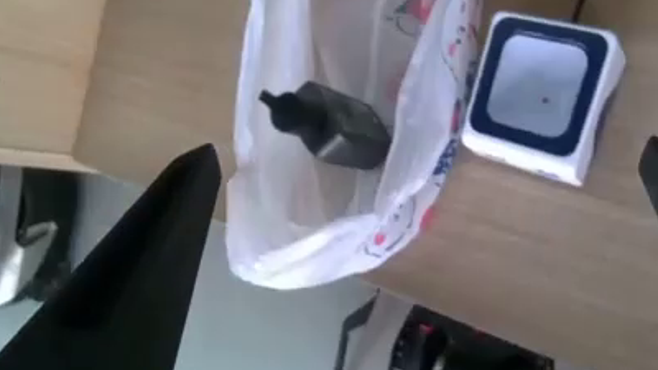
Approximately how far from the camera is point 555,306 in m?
0.414

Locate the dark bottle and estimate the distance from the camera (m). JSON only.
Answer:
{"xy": [329, 124], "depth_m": 0.442}

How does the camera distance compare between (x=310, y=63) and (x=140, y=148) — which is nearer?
(x=310, y=63)

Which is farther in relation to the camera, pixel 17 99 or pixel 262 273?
pixel 17 99

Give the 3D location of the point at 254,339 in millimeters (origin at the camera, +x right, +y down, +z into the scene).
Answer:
(-208, 440, 1546)

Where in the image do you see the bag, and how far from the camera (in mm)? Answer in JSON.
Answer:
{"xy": [420, 140], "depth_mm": 414}

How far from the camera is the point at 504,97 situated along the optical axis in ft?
1.286

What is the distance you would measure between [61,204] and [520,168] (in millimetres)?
1802

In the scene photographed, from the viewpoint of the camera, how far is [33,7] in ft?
2.231

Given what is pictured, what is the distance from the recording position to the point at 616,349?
1.272 feet

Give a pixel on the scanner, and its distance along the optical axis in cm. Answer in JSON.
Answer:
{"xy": [543, 89], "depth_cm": 37.6}

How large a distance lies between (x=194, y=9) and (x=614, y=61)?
48.5cm

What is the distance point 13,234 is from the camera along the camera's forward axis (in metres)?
1.739

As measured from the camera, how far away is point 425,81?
0.412m

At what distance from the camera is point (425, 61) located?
0.412 metres

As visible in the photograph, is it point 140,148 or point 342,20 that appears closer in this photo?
point 342,20

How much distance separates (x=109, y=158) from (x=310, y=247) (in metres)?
0.402

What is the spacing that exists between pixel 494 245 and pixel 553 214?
56 mm

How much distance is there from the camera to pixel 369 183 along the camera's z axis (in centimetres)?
52.8

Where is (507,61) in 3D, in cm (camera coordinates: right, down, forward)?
(13.4, -9.3, 39.0)
